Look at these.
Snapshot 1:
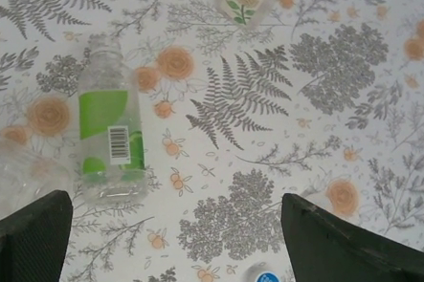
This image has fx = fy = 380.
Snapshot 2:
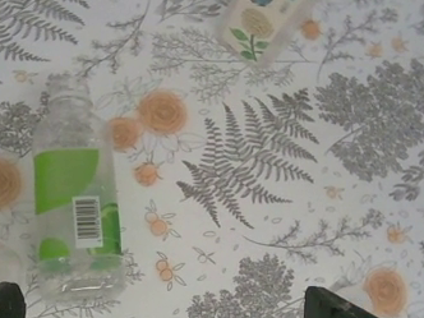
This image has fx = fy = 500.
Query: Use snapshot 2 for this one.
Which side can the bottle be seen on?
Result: left
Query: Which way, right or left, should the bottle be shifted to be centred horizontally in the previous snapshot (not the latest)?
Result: right
